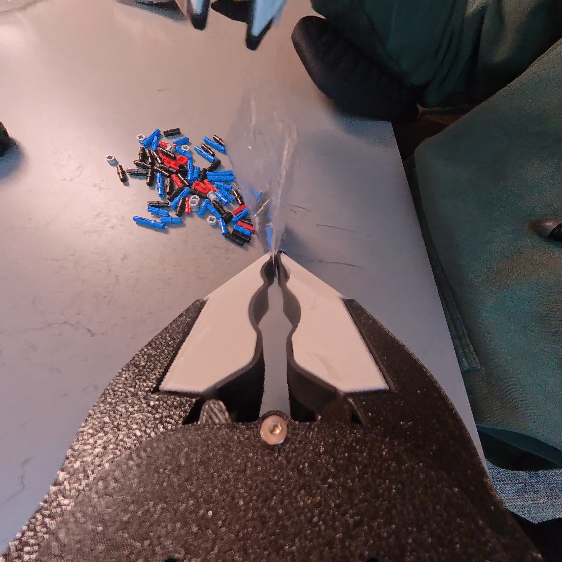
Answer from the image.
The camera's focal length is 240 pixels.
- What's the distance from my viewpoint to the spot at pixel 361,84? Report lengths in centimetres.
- 27.8 centimetres
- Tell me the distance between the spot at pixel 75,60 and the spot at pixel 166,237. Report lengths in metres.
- 0.247 metres
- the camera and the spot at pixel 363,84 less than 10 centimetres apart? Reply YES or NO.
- NO
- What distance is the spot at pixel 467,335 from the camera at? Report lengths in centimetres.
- 19.0 centimetres
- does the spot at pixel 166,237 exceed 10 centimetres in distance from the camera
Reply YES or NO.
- YES
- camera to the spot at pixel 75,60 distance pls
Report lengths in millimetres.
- 253 millimetres
